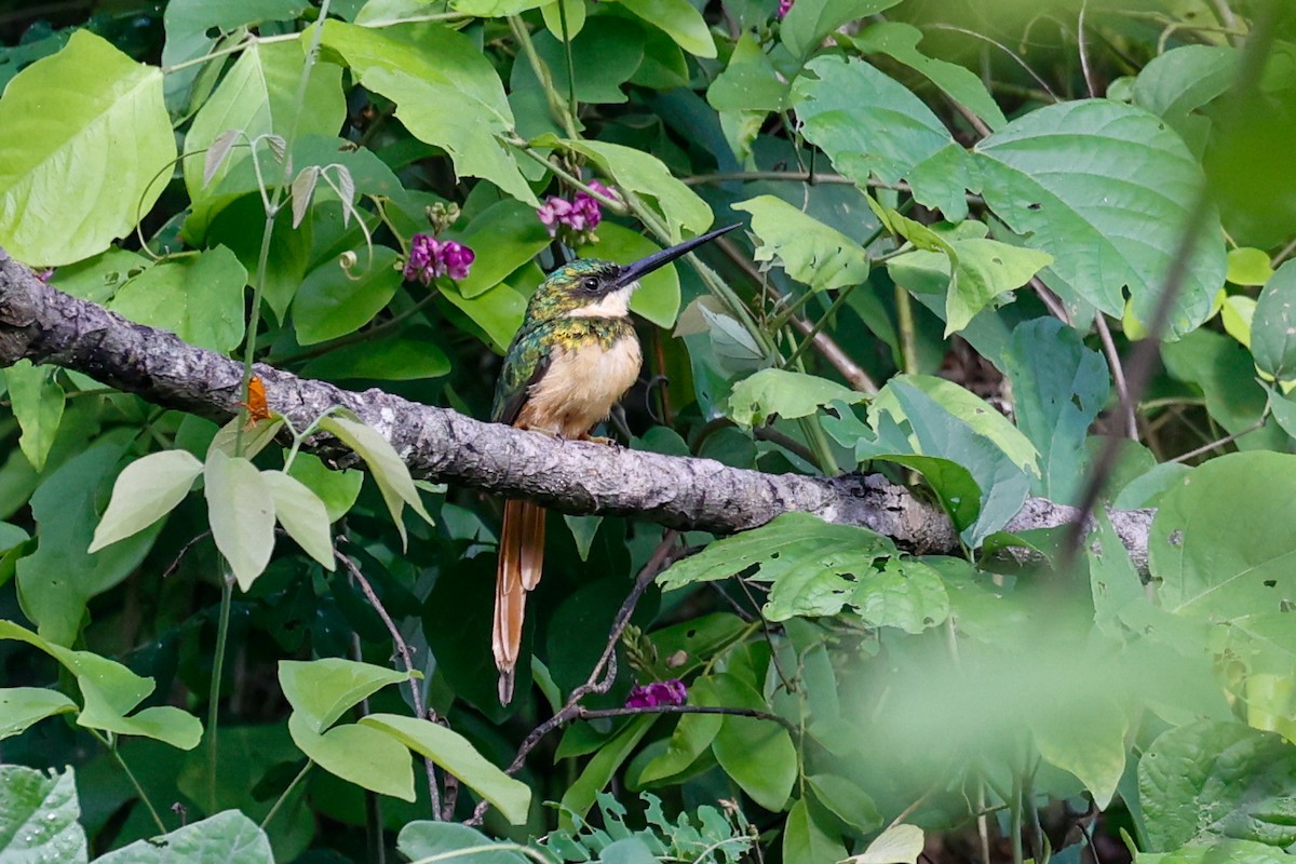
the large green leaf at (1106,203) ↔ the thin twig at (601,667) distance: 0.235 m.
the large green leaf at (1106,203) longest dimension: 0.091 m.
